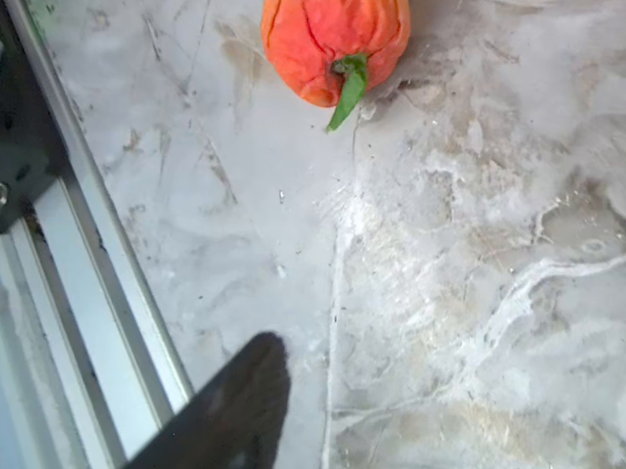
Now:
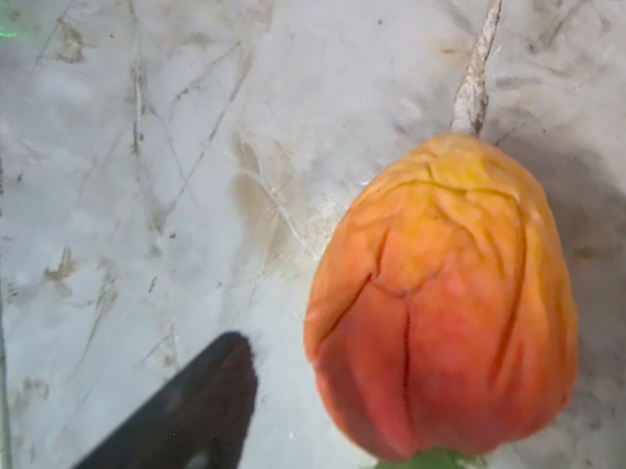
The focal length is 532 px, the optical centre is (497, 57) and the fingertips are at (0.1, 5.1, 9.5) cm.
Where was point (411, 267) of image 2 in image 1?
out of view
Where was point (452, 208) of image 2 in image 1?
out of view
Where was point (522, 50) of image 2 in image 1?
out of view
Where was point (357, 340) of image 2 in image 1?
[283, 23]
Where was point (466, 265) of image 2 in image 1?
out of view
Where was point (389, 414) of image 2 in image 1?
[306, 44]
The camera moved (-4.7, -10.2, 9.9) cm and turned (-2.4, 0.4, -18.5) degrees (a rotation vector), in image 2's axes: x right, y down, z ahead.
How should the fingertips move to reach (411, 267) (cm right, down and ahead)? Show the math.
In image 1: out of view, so can't triangulate
Depth by eye ~ 11.0 cm
Right of the camera ~ -1.8 cm
Down from the camera ~ 4.0 cm
Offset = (right, down, depth) - fingertips = (-1.8, 4.0, 11.0) - (0.1, 5.1, 9.5) = (-1.9, -1.1, 1.5) cm
Between the fingers? no
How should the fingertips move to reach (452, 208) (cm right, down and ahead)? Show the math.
In image 1: out of view, so can't triangulate
Depth by eye ~ 11.6 cm
Right of the camera ~ -1.0 cm
Down from the camera ~ 3.1 cm
Offset = (right, down, depth) - fingertips = (-1.0, 3.1, 11.6) - (0.1, 5.1, 9.5) = (-1.1, -2.0, 2.1) cm
Between the fingers? no
